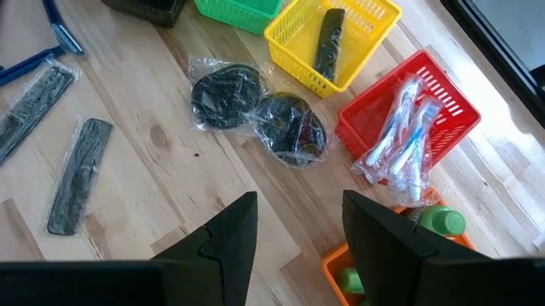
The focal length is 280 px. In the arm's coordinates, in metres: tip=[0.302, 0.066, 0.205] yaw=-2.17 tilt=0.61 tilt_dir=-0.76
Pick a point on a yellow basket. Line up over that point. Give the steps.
Yellow basket: pixel (332, 38)
Where the gripper would land: (265, 215)
Offset right in the image ≈ 0.086 m
Offset up in the image ≈ 0.229 m
Image right, in the arm's axes = (cos(yaw), sin(yaw)) = (cos(-2.17), sin(-2.17)) = (-0.564, -0.826)
Image up, in the arm's axes = (-sin(yaw), cos(yaw)) = (0.826, -0.564)
Move = offset right · image right + offset up · image up = 0.086 · (-0.564, -0.826) + 0.229 · (0.826, -0.564) = (0.141, -0.200) m
Target = tip + move = (0.302, 0.066) + (0.141, -0.200) = (0.443, -0.134) m
Length of the move = √(0.141² + (-0.200)²) = 0.245 m
Lined up before moving (within 0.02 m)? 0.245 ≥ 0.02, so no
